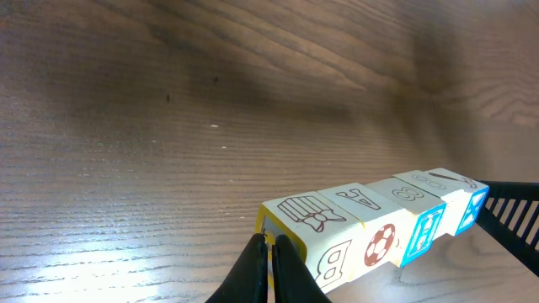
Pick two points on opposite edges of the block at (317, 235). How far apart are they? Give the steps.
Physical span ~ 3.9 cm
Endpoints: (276, 199), (353, 267)
Apparent span = sqrt((353 - 276)**2 + (267 - 199)**2) = 103 px
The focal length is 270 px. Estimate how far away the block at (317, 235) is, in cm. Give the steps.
Depth = focal length * physical span / apparent span = 270 * 3.9 / 103 = 10.2 cm
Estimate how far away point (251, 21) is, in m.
0.223
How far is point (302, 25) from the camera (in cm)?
24.8
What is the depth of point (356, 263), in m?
0.106
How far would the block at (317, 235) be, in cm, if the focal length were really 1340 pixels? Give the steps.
Depth = focal length * physical span / apparent span = 1340 * 3.9 / 103 = 50.7 cm
